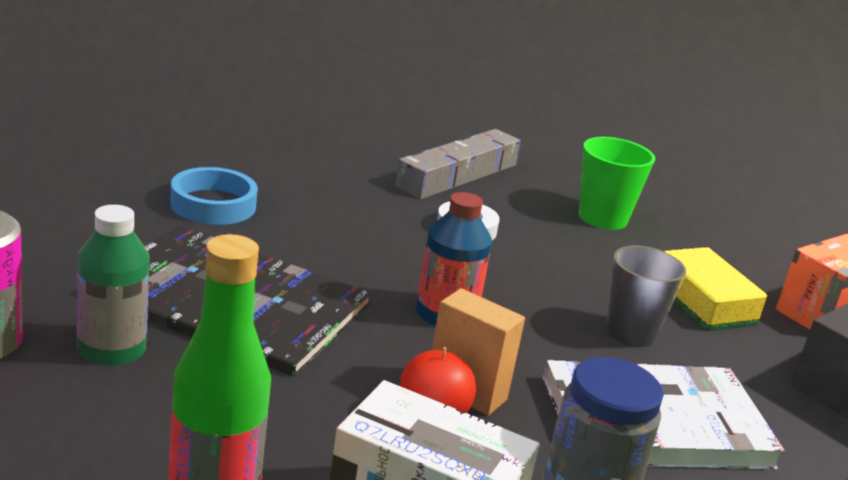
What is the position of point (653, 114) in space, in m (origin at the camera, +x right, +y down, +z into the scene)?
(0.346, -0.189, 1.689)

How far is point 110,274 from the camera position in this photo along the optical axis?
2.913 ft

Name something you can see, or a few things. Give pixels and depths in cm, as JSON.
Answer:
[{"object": "bottle", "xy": [454, 255], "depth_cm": 102.1}]

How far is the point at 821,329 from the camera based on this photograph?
1020 millimetres

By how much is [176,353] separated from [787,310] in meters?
0.633

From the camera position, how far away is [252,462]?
0.711 metres

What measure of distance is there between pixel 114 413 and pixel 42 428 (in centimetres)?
5.5

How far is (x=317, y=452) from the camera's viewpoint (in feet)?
2.844

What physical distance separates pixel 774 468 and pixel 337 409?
0.367 metres

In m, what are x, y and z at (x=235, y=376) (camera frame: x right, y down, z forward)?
(-0.114, 0.082, 0.675)

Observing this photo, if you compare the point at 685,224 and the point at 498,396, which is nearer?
the point at 498,396

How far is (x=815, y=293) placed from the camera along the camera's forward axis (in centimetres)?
114.5

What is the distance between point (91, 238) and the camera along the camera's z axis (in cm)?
89.7

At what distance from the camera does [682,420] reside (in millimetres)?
943

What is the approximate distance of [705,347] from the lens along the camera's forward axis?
1.096 m

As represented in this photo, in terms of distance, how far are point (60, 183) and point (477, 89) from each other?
684 millimetres

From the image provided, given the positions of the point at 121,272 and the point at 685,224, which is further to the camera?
the point at 685,224

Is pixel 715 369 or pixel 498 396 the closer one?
pixel 498 396
